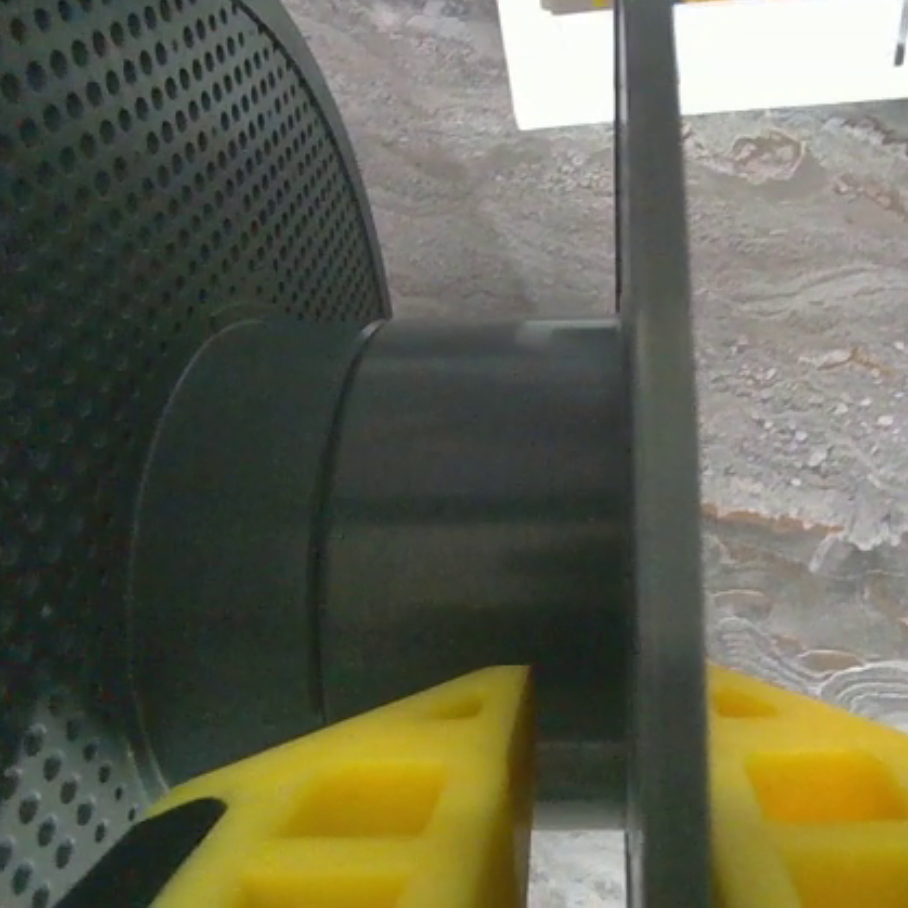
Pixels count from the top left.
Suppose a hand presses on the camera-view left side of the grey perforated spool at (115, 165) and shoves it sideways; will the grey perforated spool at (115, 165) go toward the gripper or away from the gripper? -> Toward the gripper
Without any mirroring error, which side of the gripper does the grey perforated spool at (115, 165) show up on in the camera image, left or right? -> Left
